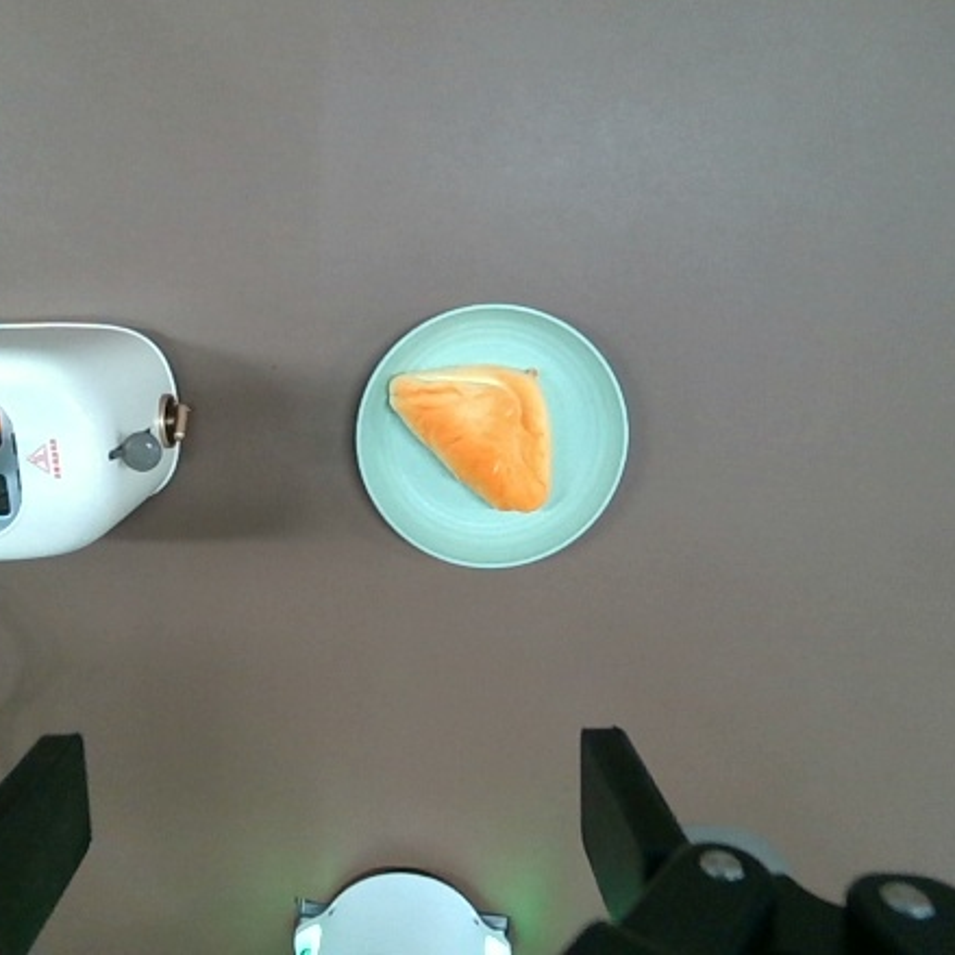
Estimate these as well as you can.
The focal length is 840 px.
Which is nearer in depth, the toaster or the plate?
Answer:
the toaster
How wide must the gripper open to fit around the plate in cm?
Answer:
19.8 centimetres
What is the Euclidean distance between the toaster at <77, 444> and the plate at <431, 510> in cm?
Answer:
26.8 centimetres
